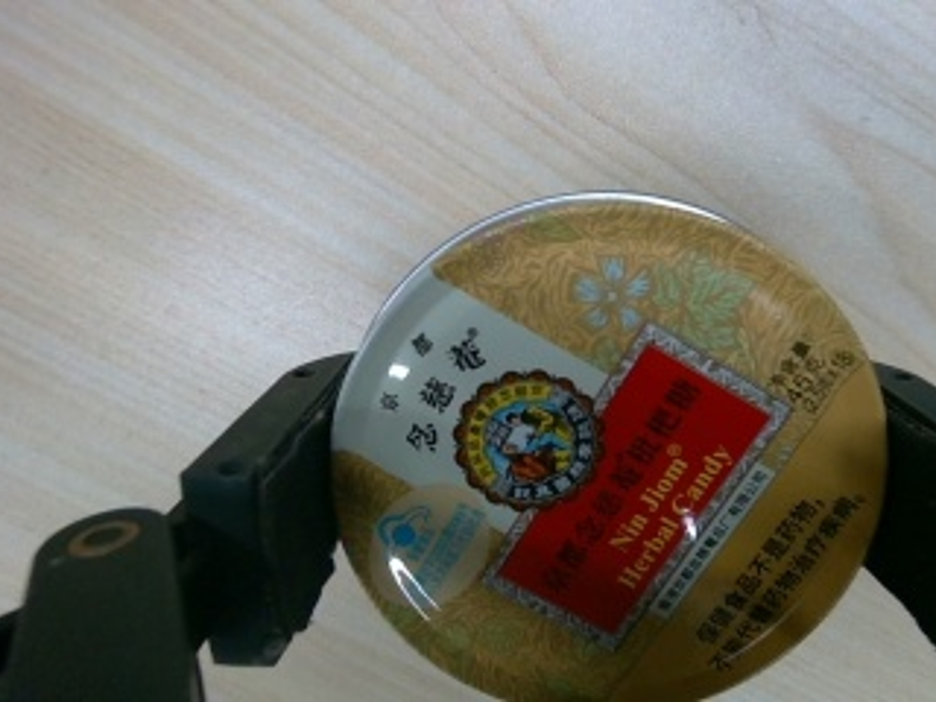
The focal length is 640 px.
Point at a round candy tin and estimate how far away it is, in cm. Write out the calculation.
Location: (609, 419)
Edge pixels: (334, 446), (884, 446)
Span in pixels = 884 - 334 = 550 px
Actual span: about 6.1 cm
Depth = focal length * actual span / span in pixels = 640 * 6.1 / 550 = 7.1 cm
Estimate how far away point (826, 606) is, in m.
0.073
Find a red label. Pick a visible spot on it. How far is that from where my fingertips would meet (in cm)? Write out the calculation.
Where the fingertips would meet: pixel (584, 387), depth: about 11.2 cm
Red label: pixel (598, 545), depth: about 7.1 cm
Ahead = object depth - fingertip depth = 7.1 - 11.2 = -4.1 cm
Right of the fingertips: about -0.2 cm
Down from the fingertips: about 1.5 cm
Straight-line distance = sqrt(ahead^2 + right^2 + down^2) = sqrt((-4.1)^2 + (-0.2)^2 + 1.5^2) = 4.4 cm
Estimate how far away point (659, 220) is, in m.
0.065
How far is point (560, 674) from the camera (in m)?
0.075
